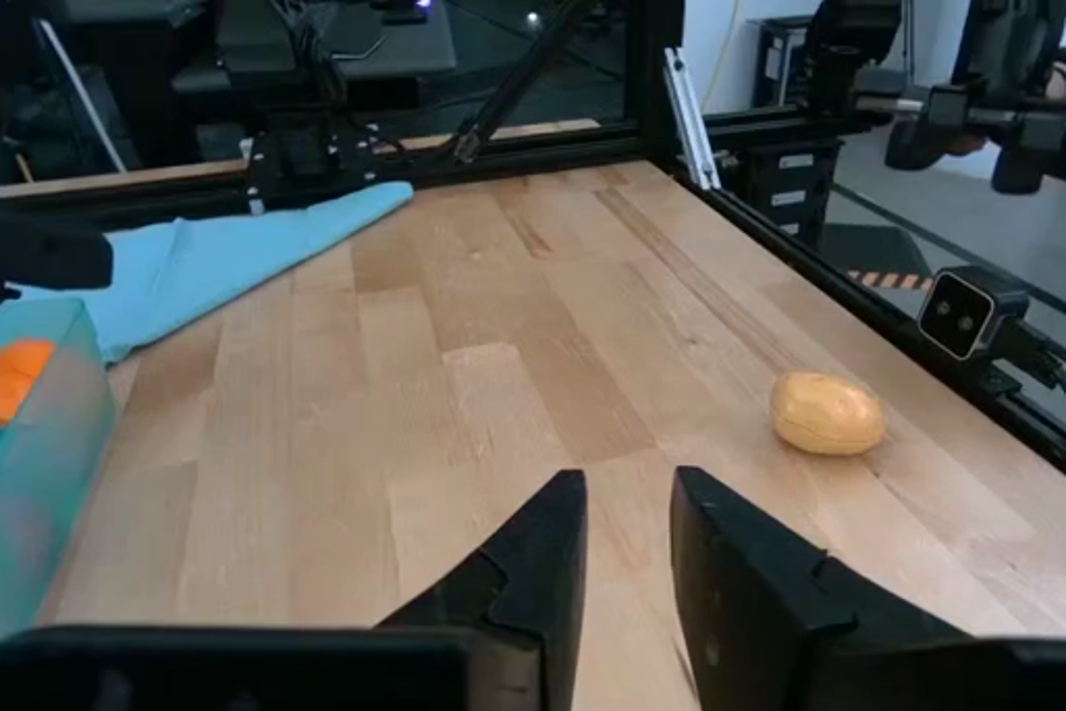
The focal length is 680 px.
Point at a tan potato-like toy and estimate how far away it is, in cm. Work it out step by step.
Location: (828, 418)
Opposite edges: (771, 411), (883, 418)
Apparent size = √((883 - 771)² + (418 - 411)²) = 112 px
Physical size ≈ 5.5 cm
Distance = focal length · physical size / apparent size = 680 · 5.5 / 112 = 33.4 cm
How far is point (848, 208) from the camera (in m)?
2.87
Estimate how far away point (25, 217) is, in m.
0.27
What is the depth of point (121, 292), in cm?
50.7
